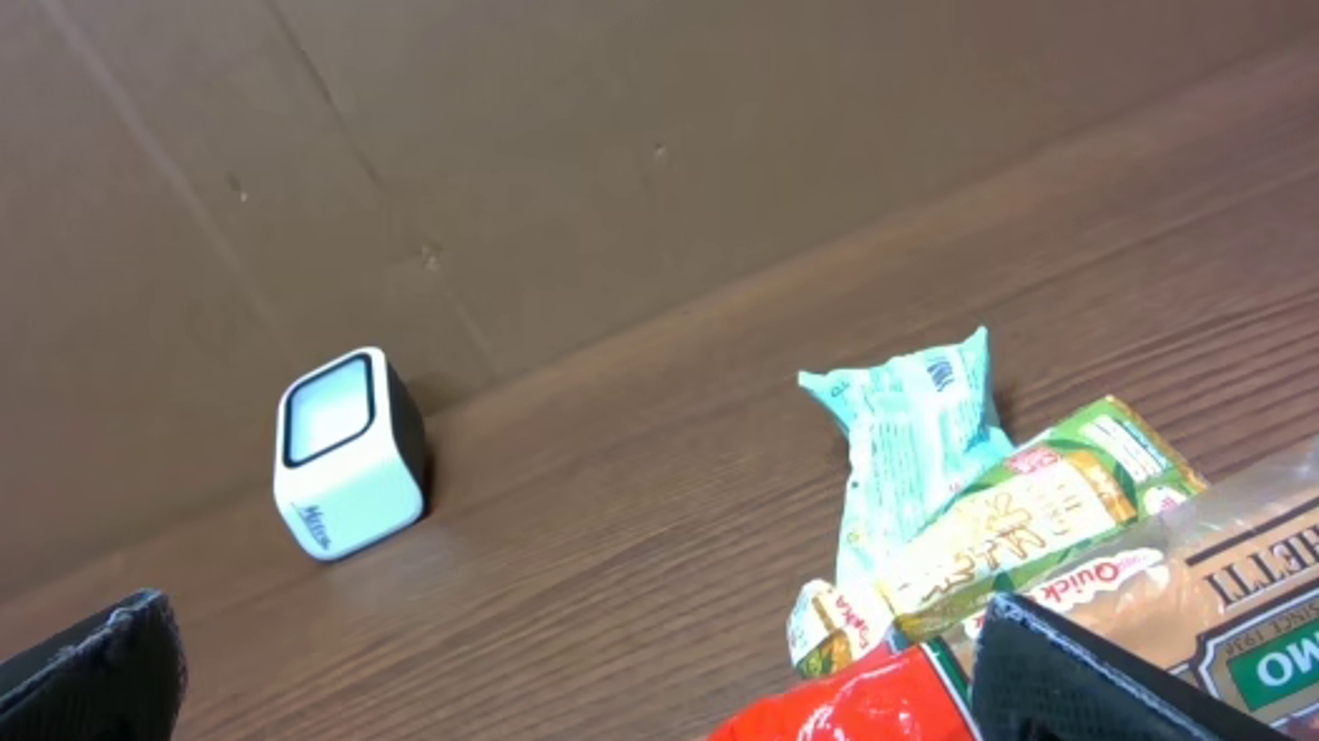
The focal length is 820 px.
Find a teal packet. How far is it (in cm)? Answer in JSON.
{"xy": [910, 405], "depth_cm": 34.7}
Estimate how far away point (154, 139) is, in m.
0.61
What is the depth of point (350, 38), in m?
0.58
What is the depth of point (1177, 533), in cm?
20.5
